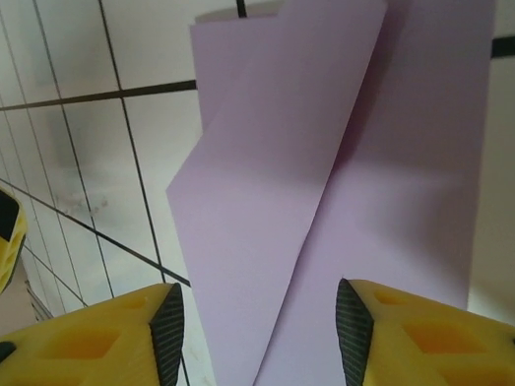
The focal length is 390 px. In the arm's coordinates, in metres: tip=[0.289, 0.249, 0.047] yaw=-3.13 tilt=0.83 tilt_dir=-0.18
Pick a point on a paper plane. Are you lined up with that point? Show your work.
Paper plane: at (331, 164)
Where the gripper would land, going straight down: (349, 244)
Gap right in the image: about -0.007 m
Gap up in the image: about 0.025 m
Image right, in the arm's axes = (cos(yaw), sin(yaw)) = (cos(-3.13), sin(-3.13)) = (-1.000, -0.012)
Image up, in the arm's axes = (-sin(yaw), cos(yaw)) = (0.012, -1.000)
Move = gap right * image right + gap up * image up = -0.007 * (-1.000, -0.012) + 0.025 * (0.012, -1.000) = (0.007, -0.025) m
Goal = tip + move = (0.289, 0.249) + (0.007, -0.025) = (0.296, 0.224) m
Distance to move = sqrt(0.007^2 + (-0.025)^2) = 0.026 m
Lined up (within 0.02 m)? 0.026 >= 0.02, so no
